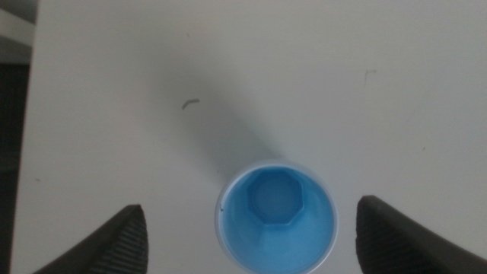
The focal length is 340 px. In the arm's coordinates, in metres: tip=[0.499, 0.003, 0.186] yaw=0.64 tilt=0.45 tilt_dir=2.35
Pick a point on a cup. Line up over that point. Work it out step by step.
Cup: pixel (276, 218)
Going straight down, the gripper lands at: (265, 185)
Gap right in the image ≈ 0.007 m
Gap up in the image ≈ -0.025 m
Image right, in the arm's axes = (cos(yaw), sin(yaw)) = (cos(0.64), sin(0.64)) = (0.802, 0.597)
Image up, in the arm's axes = (-sin(yaw), cos(yaw)) = (-0.597, 0.802)
Move = gap right × image right + gap up × image up = 0.007 × (0.802, 0.597) + (-0.025) × (-0.597, 0.802) = (0.021, -0.016) m
Goal = tip + move = (0.499, 0.003) + (0.021, -0.016) = (0.520, -0.013) m
Length of the move = √(0.021² + (-0.016)²) = 0.026 m
Lined up before moving (within 0.02 m)? 0.026 ≥ 0.02, so no
